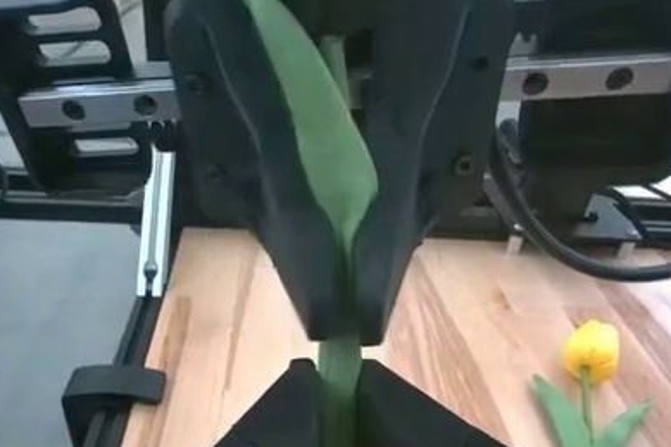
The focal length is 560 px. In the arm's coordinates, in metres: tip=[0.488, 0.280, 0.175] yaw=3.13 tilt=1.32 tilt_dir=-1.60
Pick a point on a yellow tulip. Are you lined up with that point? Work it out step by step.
Yellow tulip: pixel (592, 351)
Going straight down, the gripper lands at: (335, 378)
Offset right in the picture ~ 0.209 m
Offset up in the picture ~ 0.198 m
Picture right, in the arm's axes = (cos(yaw), sin(yaw)) = (cos(3.13), sin(3.13)) = (-1.000, 0.012)
Picture up, in the arm's axes = (-sin(yaw), cos(yaw)) = (-0.012, -1.000)
Move = offset right * picture right + offset up * picture up = 0.209 * (-1.000, 0.012) + 0.198 * (-0.012, -1.000) = (-0.211, -0.195) m
Goal = tip + move = (0.488, 0.280) + (-0.211, -0.195) = (0.277, 0.085) m
Length of the move = sqrt((-0.211)**2 + (-0.195)**2) = 0.287 m
Lined up (within 0.02 m)? 0.287 >= 0.02, so no
